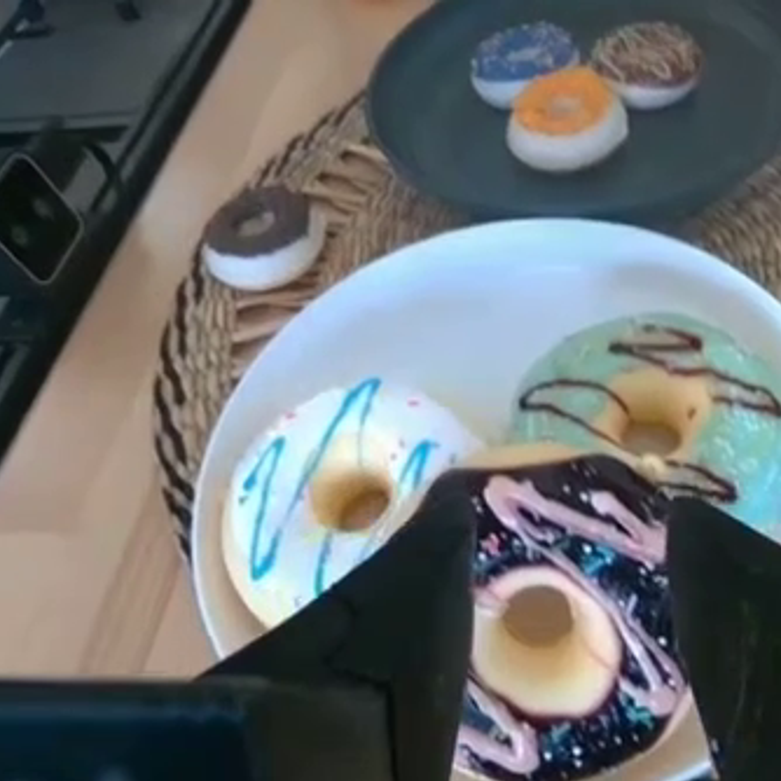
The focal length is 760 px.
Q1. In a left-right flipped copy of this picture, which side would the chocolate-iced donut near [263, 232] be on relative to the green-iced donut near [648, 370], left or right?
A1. Right

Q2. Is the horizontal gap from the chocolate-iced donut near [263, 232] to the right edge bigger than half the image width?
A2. Yes

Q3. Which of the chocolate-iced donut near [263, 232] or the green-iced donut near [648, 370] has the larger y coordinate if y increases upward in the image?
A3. The chocolate-iced donut

